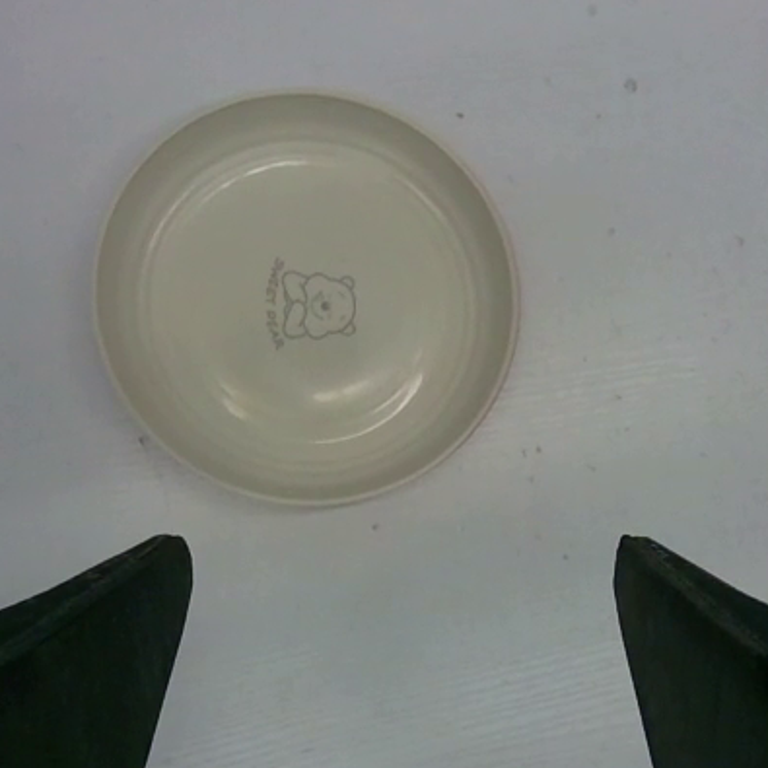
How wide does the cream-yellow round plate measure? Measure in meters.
Maybe 0.202 metres.

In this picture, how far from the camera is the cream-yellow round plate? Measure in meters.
About 0.382 metres.

